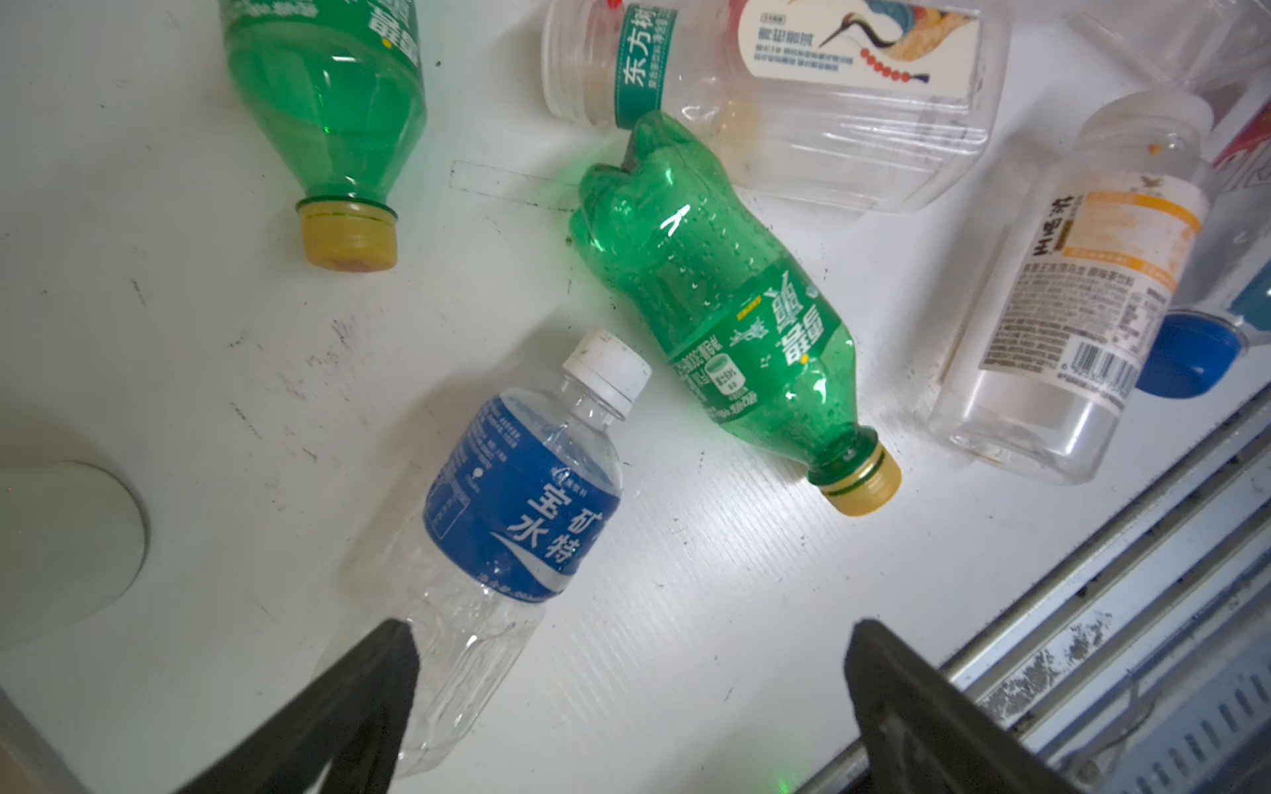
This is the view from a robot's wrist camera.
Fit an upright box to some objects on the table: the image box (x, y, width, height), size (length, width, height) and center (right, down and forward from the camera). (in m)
1. green plastic bottle: [571, 112, 330, 404]; [0.159, 0.054, 0.059]; [0.041, -0.020, 0.179] m
2. clear plastic bottle: [930, 90, 285, 394]; [0.151, 0.044, 0.056]; [0.177, -0.046, 0.190] m

